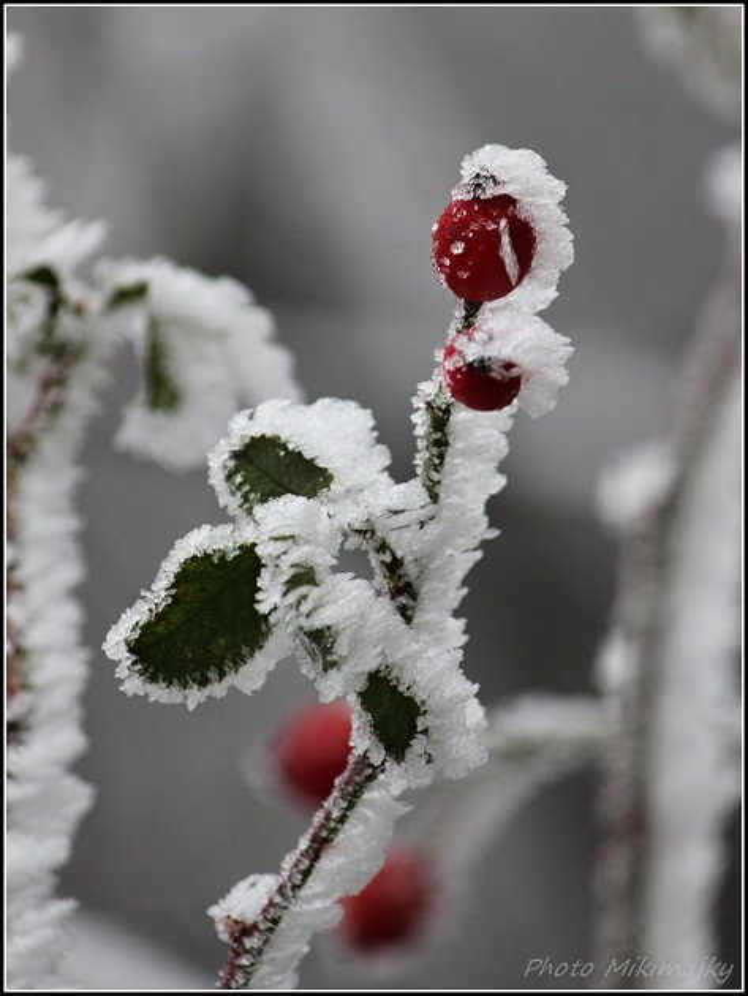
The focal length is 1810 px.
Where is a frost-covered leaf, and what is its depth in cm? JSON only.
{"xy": [196, 620], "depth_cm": 13.4}
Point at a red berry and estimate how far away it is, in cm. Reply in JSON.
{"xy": [483, 247], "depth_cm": 13.2}
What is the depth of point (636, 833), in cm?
19.9
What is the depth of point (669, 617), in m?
0.201
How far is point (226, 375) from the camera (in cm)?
18.3
